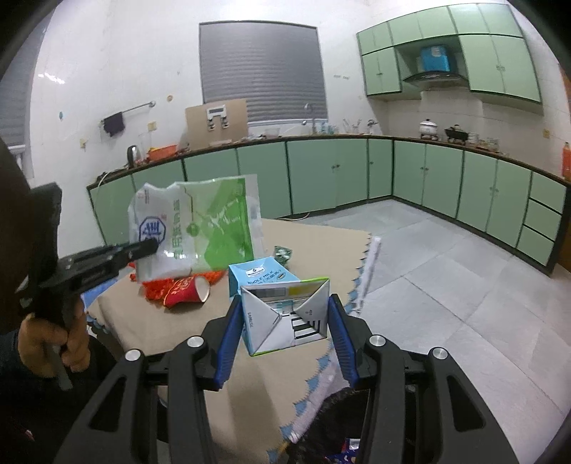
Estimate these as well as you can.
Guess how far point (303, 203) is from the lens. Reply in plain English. Point (303, 203) lies at roughly 2.02 metres from the camera.
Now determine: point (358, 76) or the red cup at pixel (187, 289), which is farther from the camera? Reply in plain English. Between the red cup at pixel (187, 289) and point (358, 76), the one that lies farther from the camera is point (358, 76).
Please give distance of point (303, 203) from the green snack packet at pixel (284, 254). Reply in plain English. The distance separating point (303, 203) and the green snack packet at pixel (284, 254) is roughly 1.63 metres.
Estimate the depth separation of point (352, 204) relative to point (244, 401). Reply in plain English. The extra depth of point (352, 204) over point (244, 401) is 2.06 metres.
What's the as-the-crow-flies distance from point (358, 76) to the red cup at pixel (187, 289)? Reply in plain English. distance from point (358, 76) to the red cup at pixel (187, 289) is roughly 3.15 metres
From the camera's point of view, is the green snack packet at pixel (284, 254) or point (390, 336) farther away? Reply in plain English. In this photo, of point (390, 336) and the green snack packet at pixel (284, 254), the more distant one is point (390, 336).
